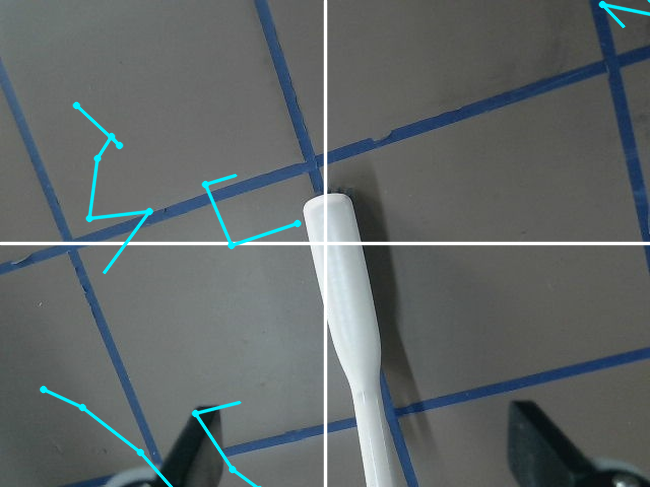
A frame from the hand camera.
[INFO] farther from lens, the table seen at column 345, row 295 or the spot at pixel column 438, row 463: the spot at pixel column 438, row 463
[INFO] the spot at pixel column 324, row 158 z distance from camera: 40 centimetres
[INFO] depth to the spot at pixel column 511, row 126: 37 centimetres
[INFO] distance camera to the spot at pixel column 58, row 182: 42 centimetres
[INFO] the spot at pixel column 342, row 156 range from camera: 39 centimetres
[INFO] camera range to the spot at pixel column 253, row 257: 42 centimetres
